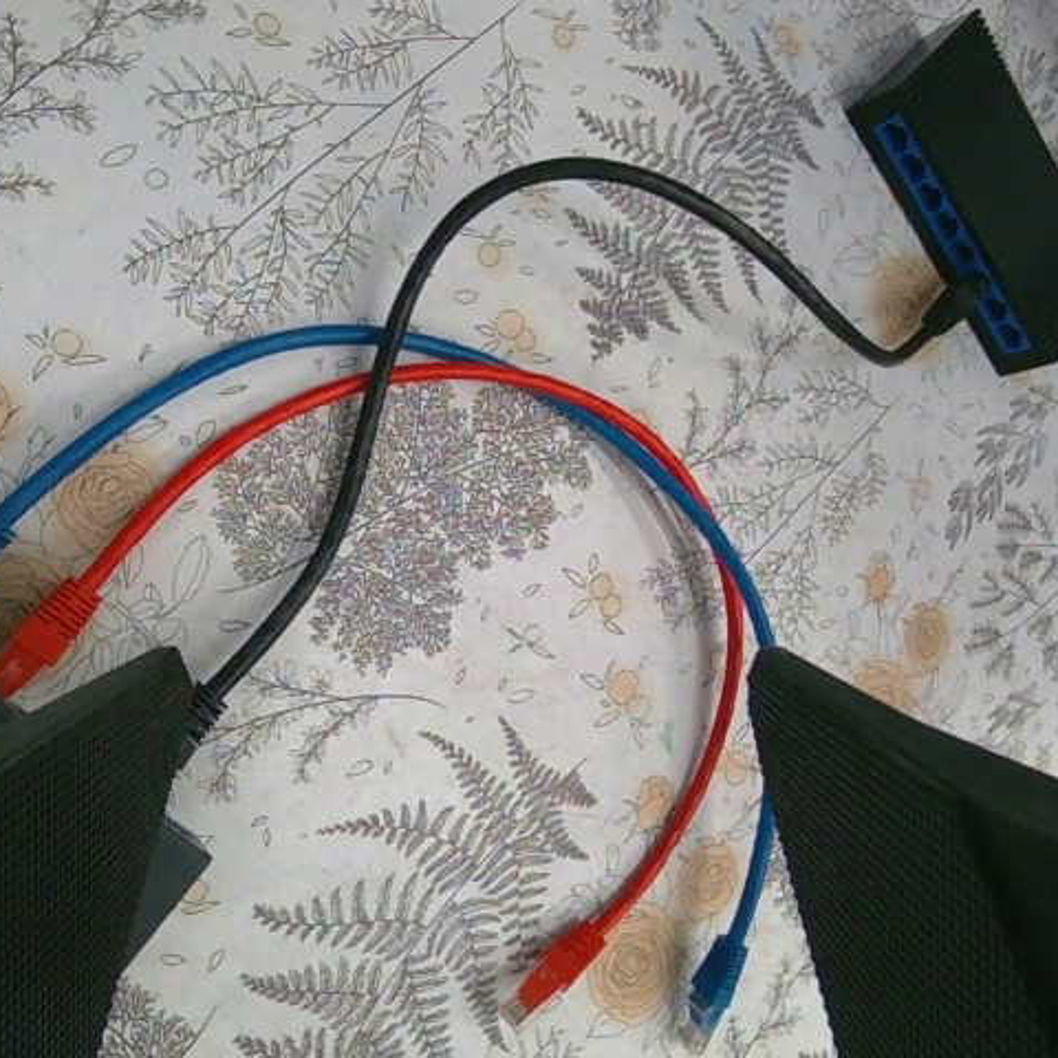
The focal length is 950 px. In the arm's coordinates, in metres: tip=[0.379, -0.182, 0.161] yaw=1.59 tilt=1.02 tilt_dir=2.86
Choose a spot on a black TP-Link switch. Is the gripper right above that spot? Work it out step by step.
Black TP-Link switch: pixel (944, 120)
Where the gripper would land: (270, 637)
Error right in the picture ≈ 0.265 m
Error up in the picture ≈ 0.208 m
Picture right, in the arm's axes = (cos(yaw), sin(yaw)) = (cos(1.59), sin(1.59)) = (-0.019, 1.000)
Picture up, in the arm's axes = (-sin(yaw), cos(yaw)) = (-1.000, -0.019)
Move = error right × picture right + error up × picture up = 0.265 × (-0.019, 1.000) + 0.208 × (-1.000, -0.019) = (-0.213, 0.261) m
Target = tip + move = (0.379, -0.182) + (-0.213, 0.261) = (0.166, 0.079) m
Distance to move = √((-0.213)² + 0.261²) = 0.337 m
Lined up (within 0.02 m)? 0.337 ≥ 0.02, so no
